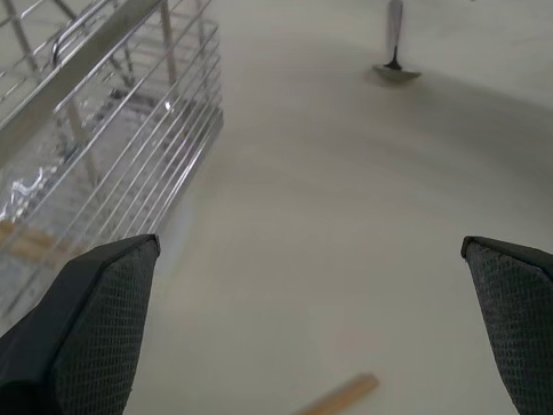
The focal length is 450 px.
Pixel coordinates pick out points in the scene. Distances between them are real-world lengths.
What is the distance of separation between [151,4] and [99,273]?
14.1 cm

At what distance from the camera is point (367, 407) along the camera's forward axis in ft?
0.683

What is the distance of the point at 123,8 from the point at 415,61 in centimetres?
30.5

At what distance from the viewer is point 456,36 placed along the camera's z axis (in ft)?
1.429

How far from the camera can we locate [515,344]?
82 millimetres

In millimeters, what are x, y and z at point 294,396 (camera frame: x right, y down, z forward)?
(8, 89, 211)

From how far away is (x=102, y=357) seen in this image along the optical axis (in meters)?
0.070

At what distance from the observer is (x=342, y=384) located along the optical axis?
215 millimetres

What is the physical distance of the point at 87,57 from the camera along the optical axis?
0.149 metres

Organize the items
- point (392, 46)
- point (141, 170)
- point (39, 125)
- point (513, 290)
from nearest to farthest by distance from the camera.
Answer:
point (513, 290), point (39, 125), point (141, 170), point (392, 46)

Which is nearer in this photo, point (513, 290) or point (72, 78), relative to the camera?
point (513, 290)

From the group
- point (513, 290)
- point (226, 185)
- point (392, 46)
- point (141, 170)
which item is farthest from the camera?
point (392, 46)

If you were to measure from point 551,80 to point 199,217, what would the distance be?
0.341 m

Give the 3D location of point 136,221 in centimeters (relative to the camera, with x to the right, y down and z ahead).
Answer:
(-6.9, 0.7, 22.3)

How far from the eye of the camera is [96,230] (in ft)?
0.622

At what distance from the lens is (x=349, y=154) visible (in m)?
0.320

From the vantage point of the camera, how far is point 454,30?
44.3 centimetres

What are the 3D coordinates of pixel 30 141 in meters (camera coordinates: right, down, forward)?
(-0.073, -0.020, 0.132)

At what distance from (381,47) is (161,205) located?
0.270m

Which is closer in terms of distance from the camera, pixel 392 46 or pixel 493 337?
pixel 493 337

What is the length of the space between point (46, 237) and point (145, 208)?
0.062 meters

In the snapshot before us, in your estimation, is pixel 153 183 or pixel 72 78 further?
pixel 153 183
